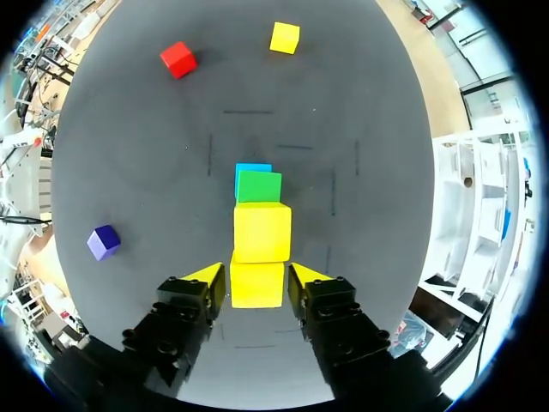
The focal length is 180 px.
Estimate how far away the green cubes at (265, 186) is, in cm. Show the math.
True size: about 2.8 cm
Endpoints: (238, 185), (281, 188)
Apparent size = sqrt((281 - 238)^2 + (188 - 185)^2) = 43 px
Distance = focal length * true size / apparent size = 180 * 2.8 / 43 = 11.7 cm
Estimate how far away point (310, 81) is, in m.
0.17
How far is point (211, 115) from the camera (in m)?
0.17
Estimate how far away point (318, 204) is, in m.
0.18
